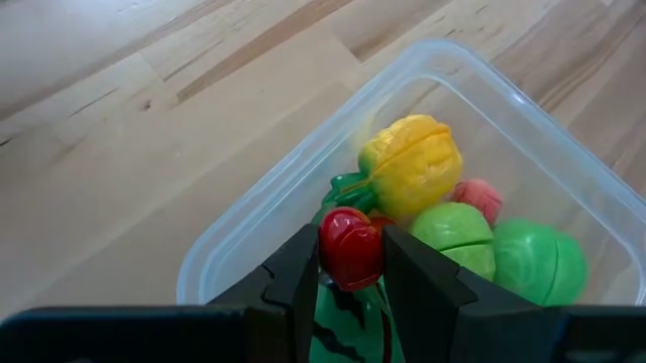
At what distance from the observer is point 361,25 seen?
9.28 inches

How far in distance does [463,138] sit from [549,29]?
0.15 meters

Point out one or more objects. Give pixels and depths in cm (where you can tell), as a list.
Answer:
- clear tupperware (525, 111)
- small red toy fruit (349, 247): 9.7 cm

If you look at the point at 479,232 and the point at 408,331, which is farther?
the point at 479,232

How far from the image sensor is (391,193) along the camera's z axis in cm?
16.0

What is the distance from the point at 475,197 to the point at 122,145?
196 mm

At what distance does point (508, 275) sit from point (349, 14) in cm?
19.9

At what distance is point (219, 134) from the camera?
19.1 cm

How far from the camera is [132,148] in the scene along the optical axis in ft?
0.59

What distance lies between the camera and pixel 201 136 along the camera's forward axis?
18.8 centimetres

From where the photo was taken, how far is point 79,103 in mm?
180

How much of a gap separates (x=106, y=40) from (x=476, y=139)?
9.65 inches

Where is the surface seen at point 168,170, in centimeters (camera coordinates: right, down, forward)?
(-8.7, -0.8, 17.9)

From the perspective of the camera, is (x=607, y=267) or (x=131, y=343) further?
(x=607, y=267)

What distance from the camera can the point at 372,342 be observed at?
0.11 meters

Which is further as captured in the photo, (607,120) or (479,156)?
(607,120)

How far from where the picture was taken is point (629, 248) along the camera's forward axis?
0.745 ft

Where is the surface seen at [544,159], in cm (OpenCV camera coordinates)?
(15.9, -1.8, 23.5)
